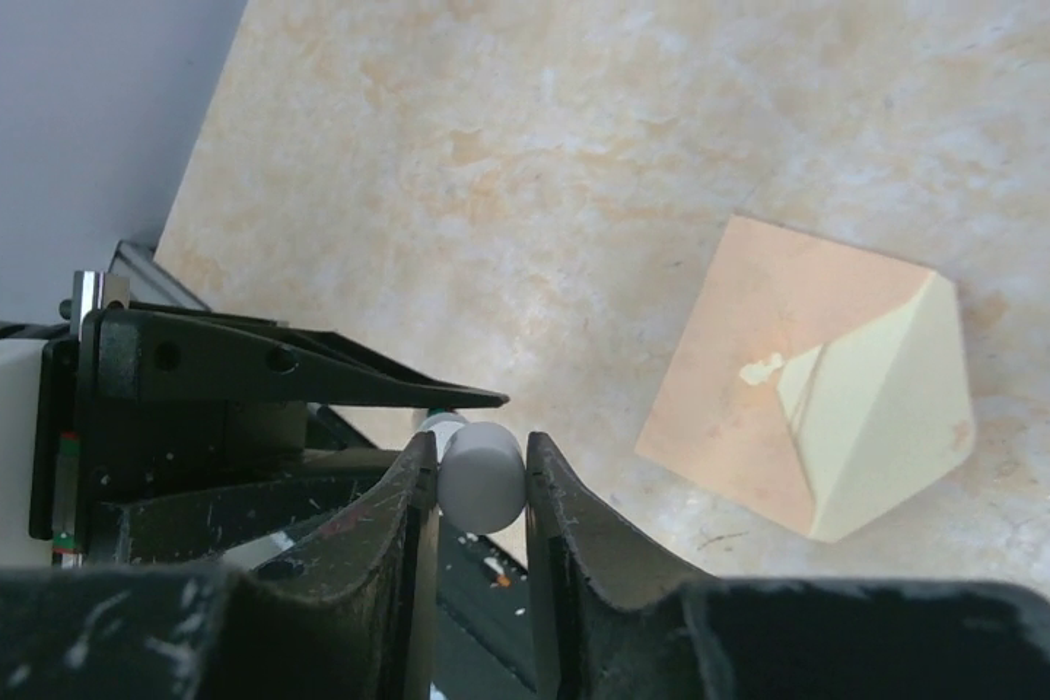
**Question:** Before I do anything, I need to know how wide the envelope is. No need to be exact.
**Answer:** The real width of the envelope is roughly 16 cm.

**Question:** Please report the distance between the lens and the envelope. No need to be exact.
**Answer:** Looking through the camera, the envelope is about 36 cm away.

